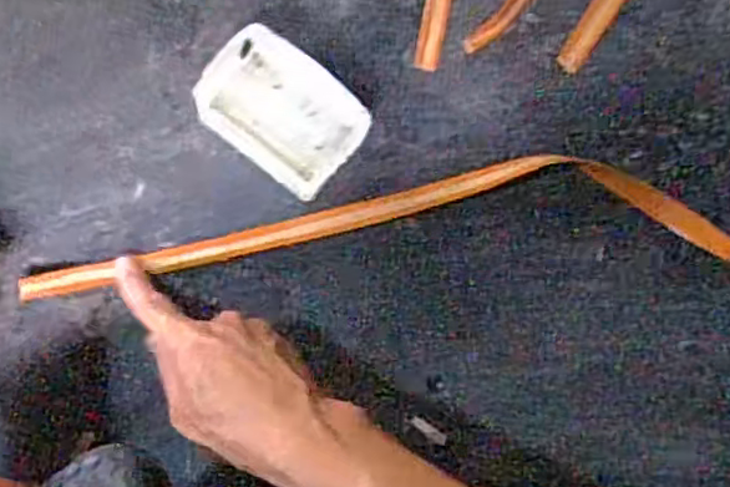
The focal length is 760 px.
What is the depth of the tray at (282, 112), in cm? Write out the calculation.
Opposite edges: (213, 57), (347, 161)
True size ≈ 11.0 cm
Apparent size = √((347 - 213)² + (161 - 57)²) = 170 px
Depth = focal length × true size / apparent size = 760 × 11.0 / 170 = 49.2 cm
